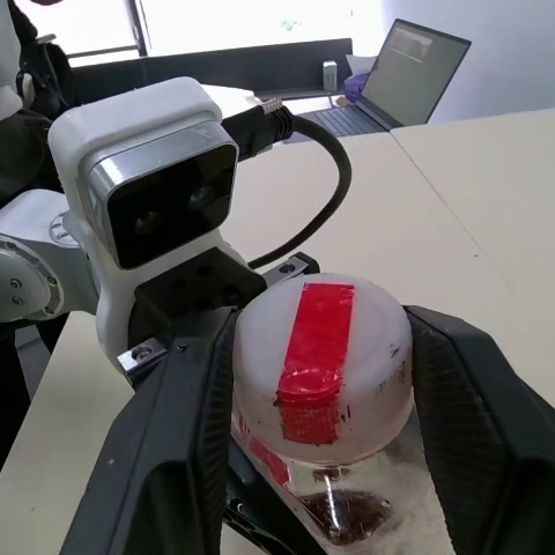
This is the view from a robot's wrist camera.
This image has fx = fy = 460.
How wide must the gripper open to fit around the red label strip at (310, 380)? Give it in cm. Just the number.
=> 1.1
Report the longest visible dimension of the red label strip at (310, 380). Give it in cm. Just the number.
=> 3.4
